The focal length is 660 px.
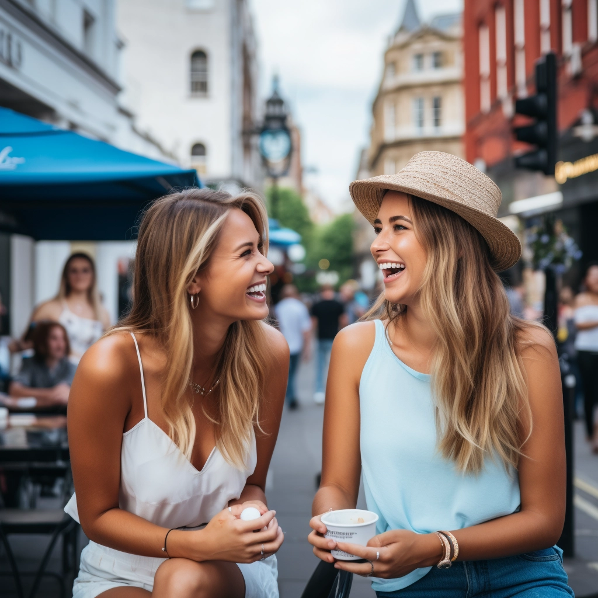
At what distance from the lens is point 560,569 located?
7.10 ft

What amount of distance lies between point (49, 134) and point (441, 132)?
1872 inches

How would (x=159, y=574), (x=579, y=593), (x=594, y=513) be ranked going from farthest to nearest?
(x=594, y=513), (x=579, y=593), (x=159, y=574)

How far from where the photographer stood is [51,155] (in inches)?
154

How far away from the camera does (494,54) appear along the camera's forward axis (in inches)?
734

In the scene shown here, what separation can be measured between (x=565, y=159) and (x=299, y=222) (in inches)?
2244

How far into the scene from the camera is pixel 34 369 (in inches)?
202

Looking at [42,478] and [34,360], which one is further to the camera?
[34,360]

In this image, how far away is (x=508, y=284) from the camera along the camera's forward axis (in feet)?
11.1

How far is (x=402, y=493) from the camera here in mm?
2152

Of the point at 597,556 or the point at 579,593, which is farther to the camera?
the point at 597,556

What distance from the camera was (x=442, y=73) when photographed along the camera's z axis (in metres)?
48.6

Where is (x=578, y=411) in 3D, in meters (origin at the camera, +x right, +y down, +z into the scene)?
(4.23, 1.70, 9.92)

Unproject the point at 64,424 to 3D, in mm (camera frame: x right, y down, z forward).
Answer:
(-1465, 783, 4094)

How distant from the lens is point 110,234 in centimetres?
561

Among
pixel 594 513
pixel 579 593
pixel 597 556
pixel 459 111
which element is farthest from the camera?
pixel 459 111

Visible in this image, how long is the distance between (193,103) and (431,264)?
32.9 metres

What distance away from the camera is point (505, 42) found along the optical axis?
17828 millimetres

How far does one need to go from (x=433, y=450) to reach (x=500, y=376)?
0.33 meters

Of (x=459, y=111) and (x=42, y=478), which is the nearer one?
(x=42, y=478)

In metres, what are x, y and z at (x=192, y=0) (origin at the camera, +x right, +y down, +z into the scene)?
(-5.37, -15.01, 33.00)

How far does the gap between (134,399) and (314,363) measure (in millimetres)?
18565

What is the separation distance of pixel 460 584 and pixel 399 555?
1.41ft
